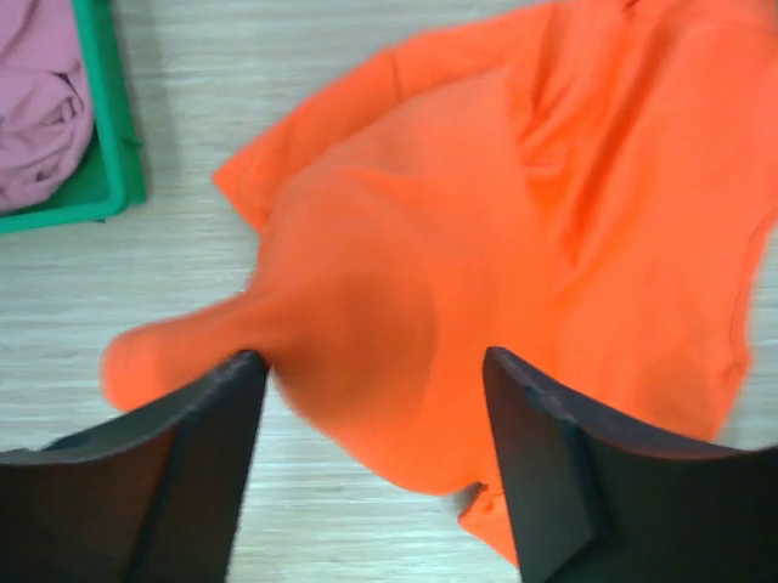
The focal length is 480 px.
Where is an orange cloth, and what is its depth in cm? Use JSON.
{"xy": [541, 181], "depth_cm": 38.4}
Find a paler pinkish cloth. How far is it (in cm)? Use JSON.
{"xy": [46, 120], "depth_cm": 38.3}
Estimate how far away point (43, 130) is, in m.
0.387
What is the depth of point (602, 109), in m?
0.388
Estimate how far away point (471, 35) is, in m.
0.383
